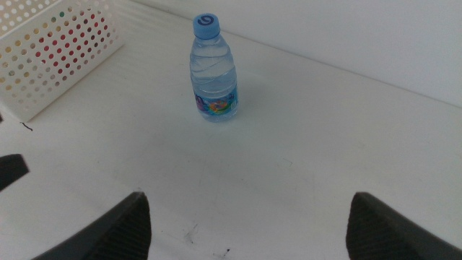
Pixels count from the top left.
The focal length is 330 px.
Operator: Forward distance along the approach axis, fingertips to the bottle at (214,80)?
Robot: approximately 0.331 metres
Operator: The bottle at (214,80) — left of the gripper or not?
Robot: yes
